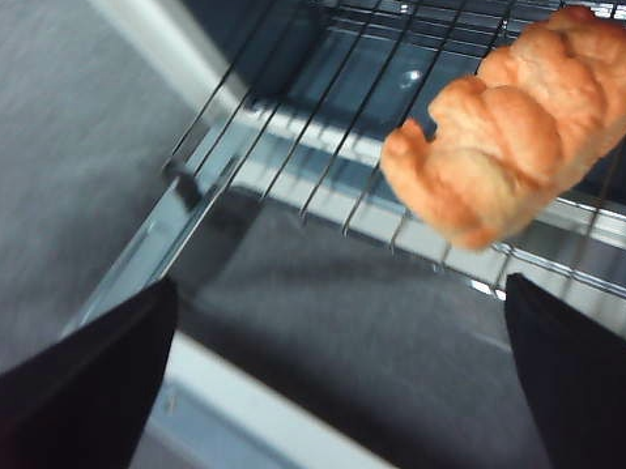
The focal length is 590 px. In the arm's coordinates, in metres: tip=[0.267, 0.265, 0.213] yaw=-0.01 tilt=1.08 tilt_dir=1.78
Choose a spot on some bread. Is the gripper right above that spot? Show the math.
Bread: at (527, 124)
Spot straight below the gripper: (498, 464)
Error right in the picture ≈ 0.044 m
Error up in the picture ≈ 0.075 m
Picture right, in the arm's axes = (cos(yaw), sin(yaw)) = (cos(-0.01), sin(-0.01)) = (1.000, -0.010)
Picture up, in the arm's axes = (-sin(yaw), cos(yaw)) = (0.010, 1.000)
Move = error right * picture right + error up * picture up = 0.044 * (1.000, -0.010) + 0.075 * (0.010, 1.000) = (0.045, 0.075) m
New position = tip + move = (0.267, 0.265) + (0.045, 0.075) = (0.312, 0.340) m
Distance to move = sqrt(0.045^2 + 0.075^2) = 0.087 m
Lined up (within 0.02 m)? 0.087 >= 0.02, so no
